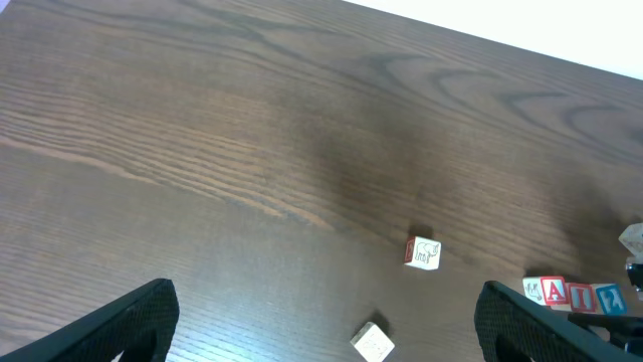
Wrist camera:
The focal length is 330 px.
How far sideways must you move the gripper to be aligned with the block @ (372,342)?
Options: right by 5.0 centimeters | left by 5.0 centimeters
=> right by 5.0 centimeters
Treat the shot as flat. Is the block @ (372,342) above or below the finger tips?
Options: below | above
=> below
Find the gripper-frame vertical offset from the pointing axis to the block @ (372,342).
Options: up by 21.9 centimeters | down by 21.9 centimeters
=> down by 21.9 centimeters
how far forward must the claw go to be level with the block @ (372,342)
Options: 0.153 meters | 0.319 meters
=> 0.153 meters
